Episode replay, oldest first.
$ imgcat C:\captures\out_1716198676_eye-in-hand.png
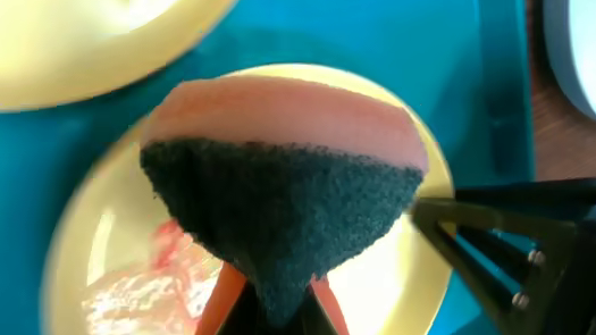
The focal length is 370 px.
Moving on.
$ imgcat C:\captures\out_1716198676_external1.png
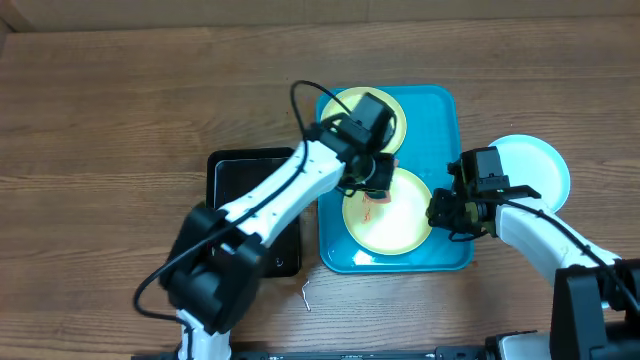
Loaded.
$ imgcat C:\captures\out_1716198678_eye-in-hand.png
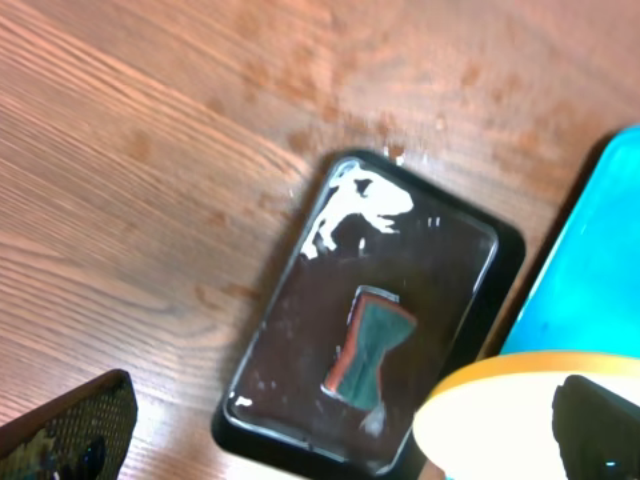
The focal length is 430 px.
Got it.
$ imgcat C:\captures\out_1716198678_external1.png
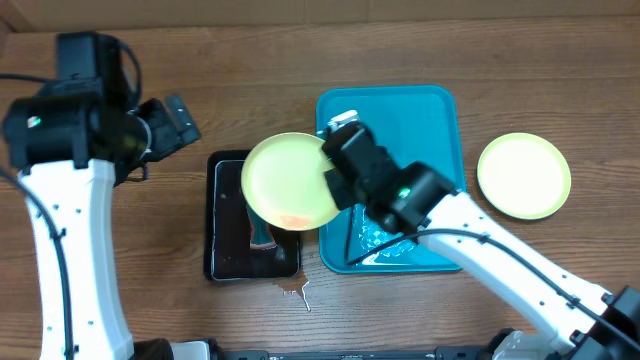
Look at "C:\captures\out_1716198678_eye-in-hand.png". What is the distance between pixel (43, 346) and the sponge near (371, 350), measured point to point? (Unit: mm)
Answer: 276 mm
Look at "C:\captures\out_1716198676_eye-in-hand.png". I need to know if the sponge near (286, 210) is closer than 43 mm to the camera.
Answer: no
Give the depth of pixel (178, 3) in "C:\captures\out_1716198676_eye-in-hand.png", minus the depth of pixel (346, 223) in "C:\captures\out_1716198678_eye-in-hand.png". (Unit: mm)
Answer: -247 mm
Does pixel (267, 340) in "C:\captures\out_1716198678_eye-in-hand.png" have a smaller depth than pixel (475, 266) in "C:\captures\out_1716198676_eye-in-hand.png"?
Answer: no
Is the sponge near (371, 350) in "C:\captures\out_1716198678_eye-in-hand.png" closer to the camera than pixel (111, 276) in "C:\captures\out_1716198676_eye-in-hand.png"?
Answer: no
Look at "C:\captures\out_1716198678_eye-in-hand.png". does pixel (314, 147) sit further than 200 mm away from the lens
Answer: yes
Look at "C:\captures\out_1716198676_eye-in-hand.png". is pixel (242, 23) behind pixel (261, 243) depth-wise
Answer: yes
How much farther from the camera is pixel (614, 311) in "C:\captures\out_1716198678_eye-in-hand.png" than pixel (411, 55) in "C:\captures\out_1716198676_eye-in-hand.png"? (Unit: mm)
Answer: 233 mm
